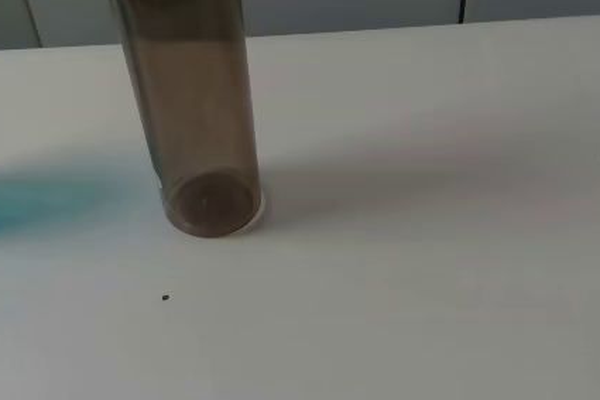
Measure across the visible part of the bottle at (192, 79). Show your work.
Real size: about 6.1 cm
Opposite edges: (133, 86), (248, 73)
Size in the image = sqrt((248 - 133)^2 + (86 - 73)^2) = 116 px
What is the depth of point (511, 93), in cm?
60.4
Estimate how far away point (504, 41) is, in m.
0.65
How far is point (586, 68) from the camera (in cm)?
61.9
